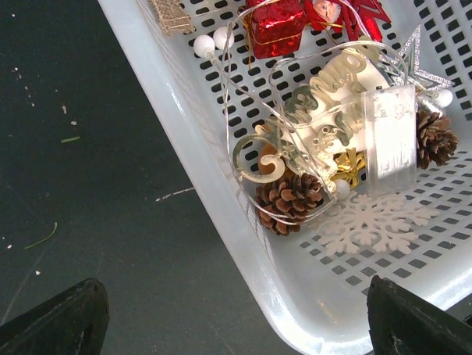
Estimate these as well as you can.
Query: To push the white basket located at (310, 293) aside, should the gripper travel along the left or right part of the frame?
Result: right
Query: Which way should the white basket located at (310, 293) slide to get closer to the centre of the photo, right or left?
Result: left
